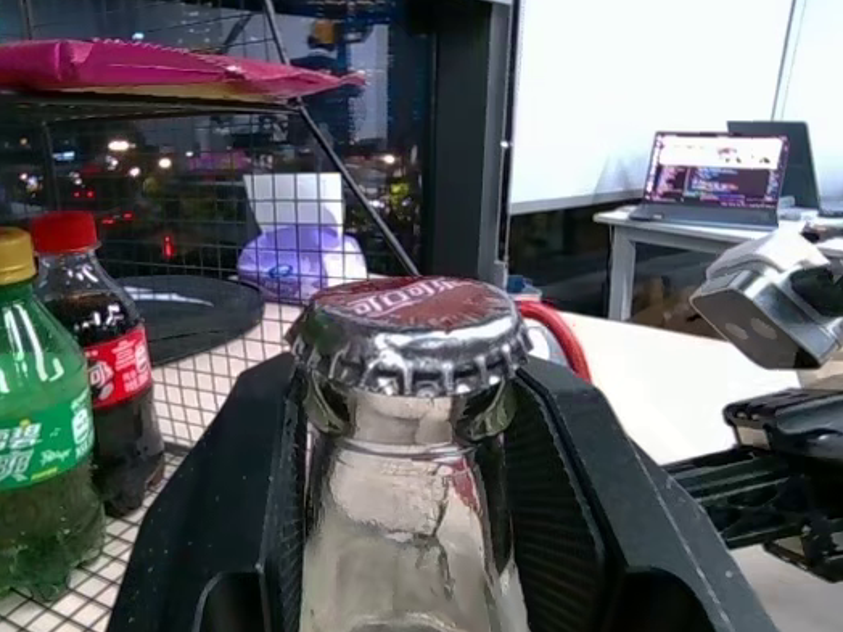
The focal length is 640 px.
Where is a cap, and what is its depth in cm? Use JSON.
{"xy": [428, 335], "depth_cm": 6.9}
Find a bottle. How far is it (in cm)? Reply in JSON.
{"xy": [7, 391], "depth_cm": 24.2}
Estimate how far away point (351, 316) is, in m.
0.073
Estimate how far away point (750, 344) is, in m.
0.229
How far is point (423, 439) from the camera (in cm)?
7.5
